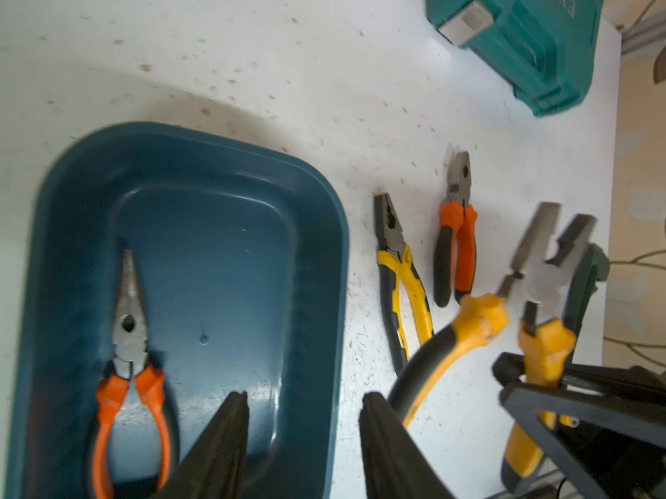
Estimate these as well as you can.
Would nudging the camera leftward bring the shorter orange-and-black pliers at x=456, y=250 closer to the middle of the view? Answer: no
Were the yellow-and-black combination pliers at x=400, y=276 moved across to the gripper's other side, would it appear right of the gripper in the image? Answer: no
On a centred gripper, which side is a bumper pad against the shorter orange-and-black pliers at x=456, y=250 least needed, left or right? Answer: left
